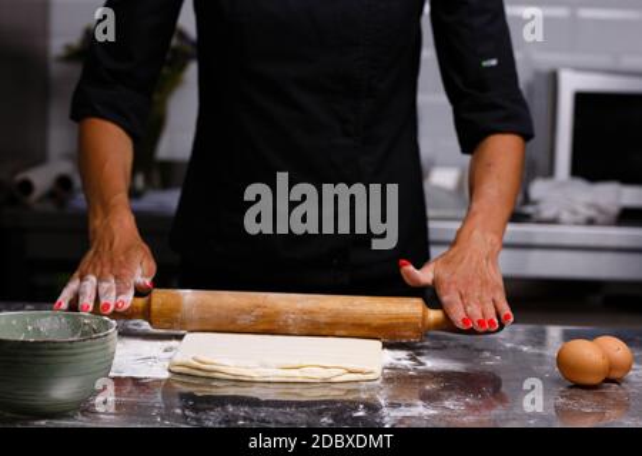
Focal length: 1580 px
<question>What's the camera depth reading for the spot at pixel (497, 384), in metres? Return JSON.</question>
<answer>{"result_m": 1.64}</answer>
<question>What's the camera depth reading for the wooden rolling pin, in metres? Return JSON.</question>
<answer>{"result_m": 1.73}</answer>
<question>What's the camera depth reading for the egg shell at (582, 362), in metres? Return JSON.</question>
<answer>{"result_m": 1.61}</answer>
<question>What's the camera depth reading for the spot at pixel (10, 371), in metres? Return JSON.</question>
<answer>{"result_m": 1.45}</answer>
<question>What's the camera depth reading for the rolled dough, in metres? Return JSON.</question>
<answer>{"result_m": 1.63}</answer>
